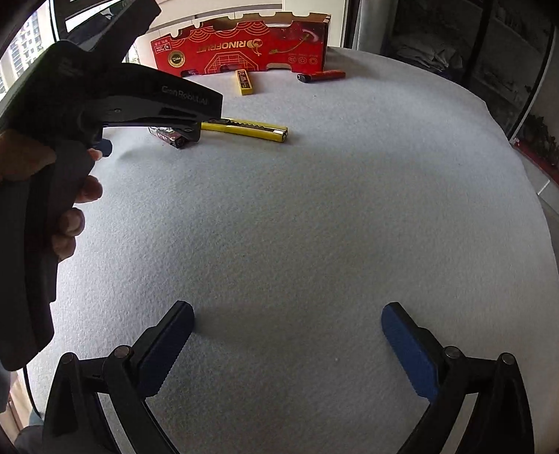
Q: Check if the knife at (249, 129) is closer to camera than the lighter at (322, 75). True or false?
A: True.
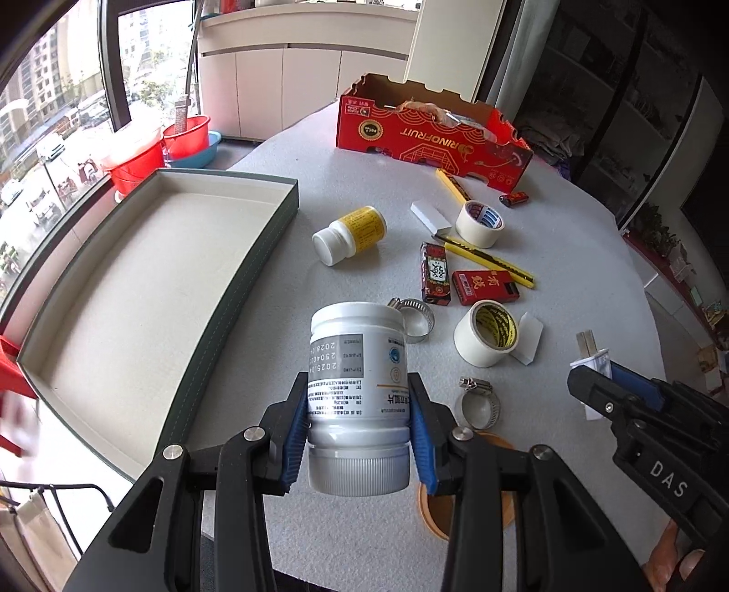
Q: Check if the point at (346, 424) is closer to camera than the grey desk at (283, 292). True or false?
A: True.
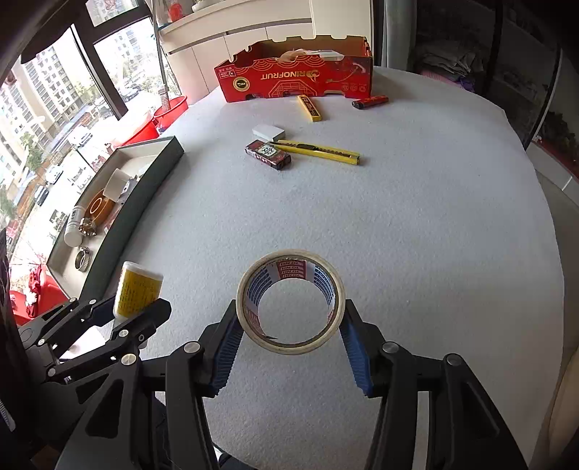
Q: Check if the red cardboard box at (297, 74) is closer to camera than the point at (347, 163). True or false?
A: False.
